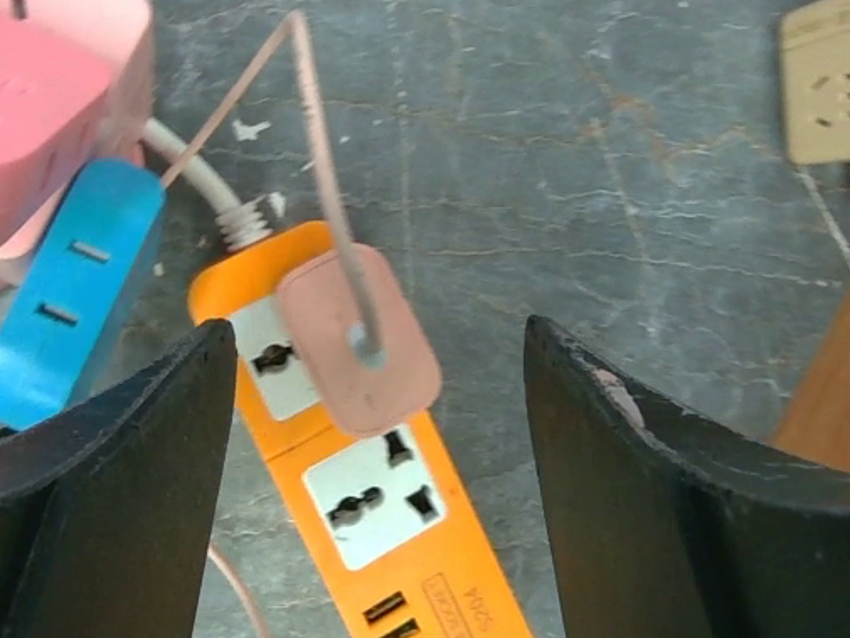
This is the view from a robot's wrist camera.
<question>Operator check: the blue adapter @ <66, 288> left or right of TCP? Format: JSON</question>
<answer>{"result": "left"}</answer>
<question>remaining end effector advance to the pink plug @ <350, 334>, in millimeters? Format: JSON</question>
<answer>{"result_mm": 8}</answer>
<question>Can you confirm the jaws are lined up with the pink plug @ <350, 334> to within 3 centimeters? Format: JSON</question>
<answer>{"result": true}</answer>
